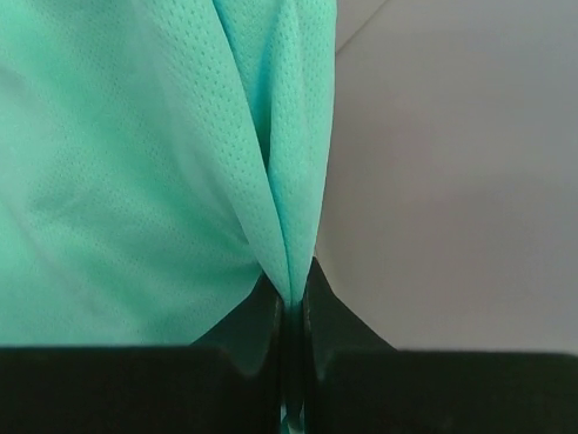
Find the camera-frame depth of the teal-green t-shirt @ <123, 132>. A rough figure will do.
0.16 meters.
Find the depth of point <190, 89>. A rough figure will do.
0.11 meters.
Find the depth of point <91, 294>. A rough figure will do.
0.17 meters.
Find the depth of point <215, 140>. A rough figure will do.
0.11 meters.
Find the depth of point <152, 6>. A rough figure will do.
0.10 meters.
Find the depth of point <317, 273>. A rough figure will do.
0.13 meters.
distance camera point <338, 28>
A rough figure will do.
Approximately 0.26 meters.
